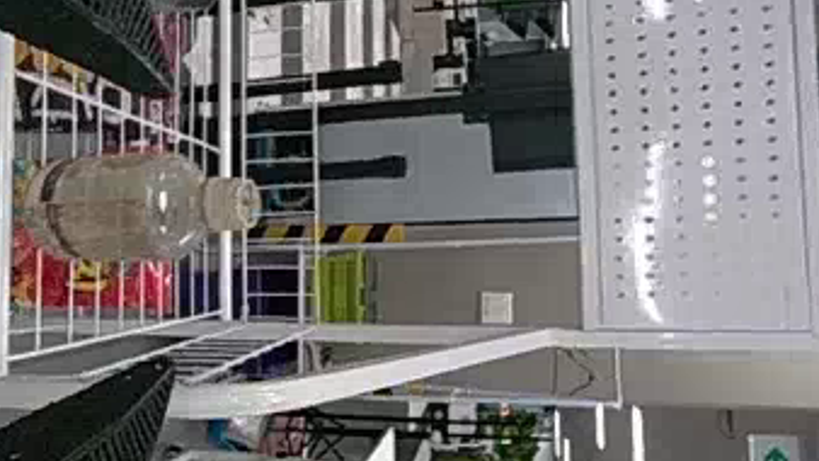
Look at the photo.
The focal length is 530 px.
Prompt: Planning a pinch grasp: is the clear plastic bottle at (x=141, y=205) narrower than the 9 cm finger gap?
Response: yep

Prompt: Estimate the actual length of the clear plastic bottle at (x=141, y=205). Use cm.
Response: 13.2 cm

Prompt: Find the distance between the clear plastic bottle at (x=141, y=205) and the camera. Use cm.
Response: 28.1 cm

